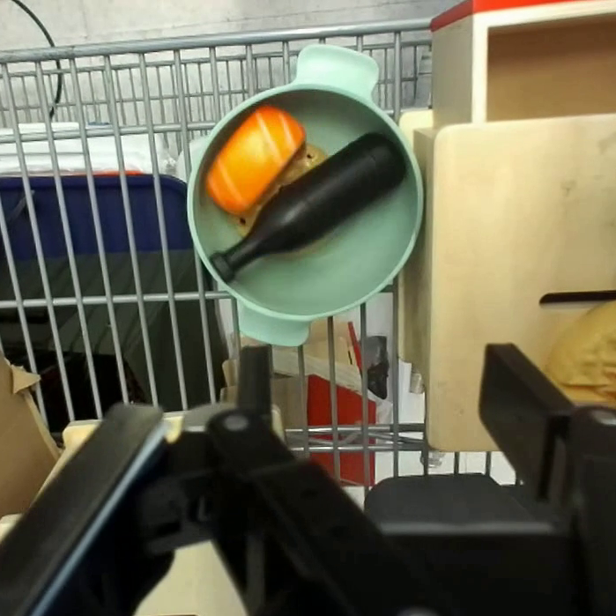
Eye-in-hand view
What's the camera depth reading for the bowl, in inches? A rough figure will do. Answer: 14 inches
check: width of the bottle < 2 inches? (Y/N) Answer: Y
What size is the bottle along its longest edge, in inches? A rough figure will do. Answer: 4 inches
